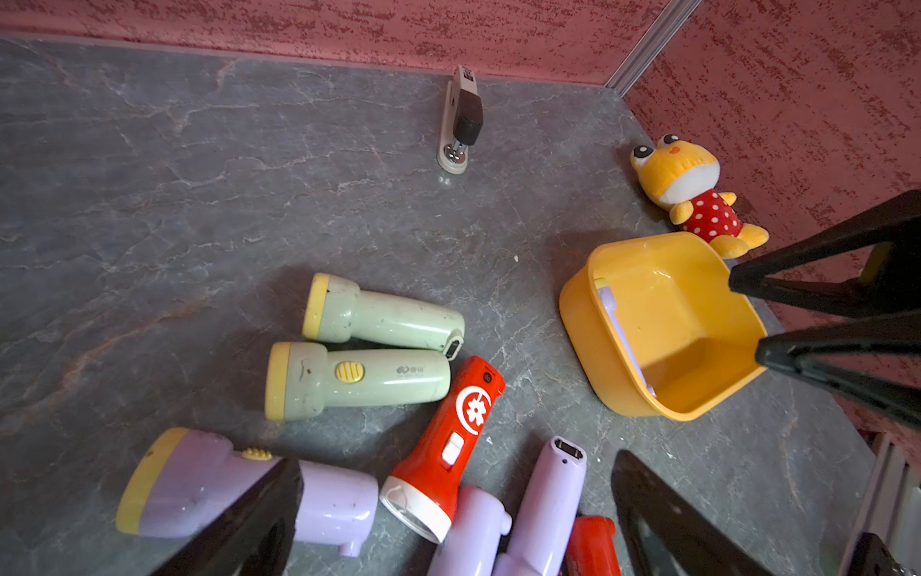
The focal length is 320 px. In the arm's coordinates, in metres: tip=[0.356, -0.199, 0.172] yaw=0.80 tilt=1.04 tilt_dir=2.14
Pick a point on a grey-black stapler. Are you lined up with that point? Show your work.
Grey-black stapler: at (461, 120)
Spot straight below the gripper: (379, 478)
Offset right in the image: about 0.041 m
Offset up in the image: about 0.306 m
Image right, in the arm's axes = (cos(yaw), sin(yaw)) = (cos(0.80), sin(0.80)) = (0.697, 0.717)
Image up, in the arm's axes = (-sin(yaw), cos(yaw)) = (-0.717, 0.697)
Move = offset right * image right + offset up * image up = 0.041 * (0.697, 0.717) + 0.306 * (-0.717, 0.697) = (-0.191, 0.243) m
Target = tip + move = (0.356, -0.199) + (-0.191, 0.243) = (0.165, 0.044) m
Distance to move = sqrt((-0.191)^2 + 0.243^2) = 0.309 m
Lined up (within 0.02 m)? 0.309 >= 0.02, so no
